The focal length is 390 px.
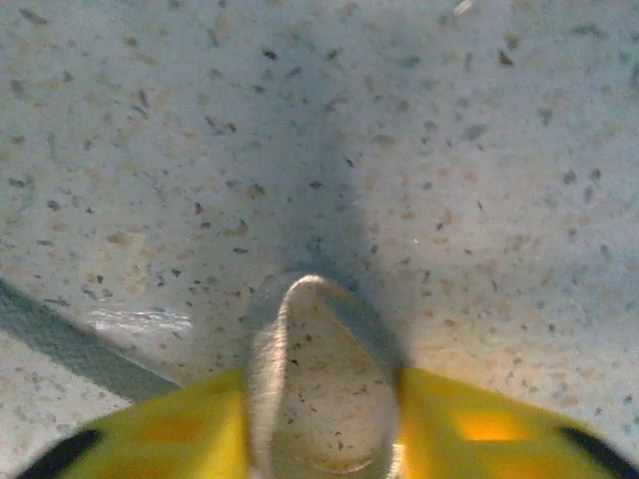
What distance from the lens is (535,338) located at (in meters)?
0.09

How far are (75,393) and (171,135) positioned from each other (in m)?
0.07

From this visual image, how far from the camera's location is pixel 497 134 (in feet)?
0.23

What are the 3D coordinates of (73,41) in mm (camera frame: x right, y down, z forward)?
(-43, -35, 67)

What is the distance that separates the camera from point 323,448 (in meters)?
0.10

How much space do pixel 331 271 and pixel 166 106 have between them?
1.77 inches

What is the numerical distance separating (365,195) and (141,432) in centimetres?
5.8

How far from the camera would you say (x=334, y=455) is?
0.331 feet

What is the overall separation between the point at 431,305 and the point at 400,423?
2.8 centimetres

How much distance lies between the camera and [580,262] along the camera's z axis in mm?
80

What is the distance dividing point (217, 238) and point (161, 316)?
0.02 metres

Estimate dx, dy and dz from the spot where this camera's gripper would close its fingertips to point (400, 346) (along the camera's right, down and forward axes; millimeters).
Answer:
(17, -11, -5)

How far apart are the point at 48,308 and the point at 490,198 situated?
98 mm

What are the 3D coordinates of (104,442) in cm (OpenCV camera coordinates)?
(-3.4, 3.1, 6.1)

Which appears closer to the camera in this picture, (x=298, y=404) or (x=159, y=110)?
(x=159, y=110)

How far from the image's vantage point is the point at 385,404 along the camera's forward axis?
9.4cm

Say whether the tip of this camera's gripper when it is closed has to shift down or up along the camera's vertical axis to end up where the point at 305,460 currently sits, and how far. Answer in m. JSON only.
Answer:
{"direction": "down", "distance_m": 0.022}

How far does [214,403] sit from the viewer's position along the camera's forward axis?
0.07 meters

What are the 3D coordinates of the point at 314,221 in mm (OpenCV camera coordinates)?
(-1, -4, 78)

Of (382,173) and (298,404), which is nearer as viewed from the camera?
(382,173)

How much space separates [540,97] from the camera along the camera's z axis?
69 mm

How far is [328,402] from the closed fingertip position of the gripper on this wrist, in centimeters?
0.4

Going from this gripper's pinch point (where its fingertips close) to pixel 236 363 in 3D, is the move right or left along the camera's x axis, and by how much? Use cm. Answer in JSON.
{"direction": "left", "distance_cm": 2.1}

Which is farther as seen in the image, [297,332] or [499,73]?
[297,332]

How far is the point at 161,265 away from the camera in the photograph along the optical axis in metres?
0.08
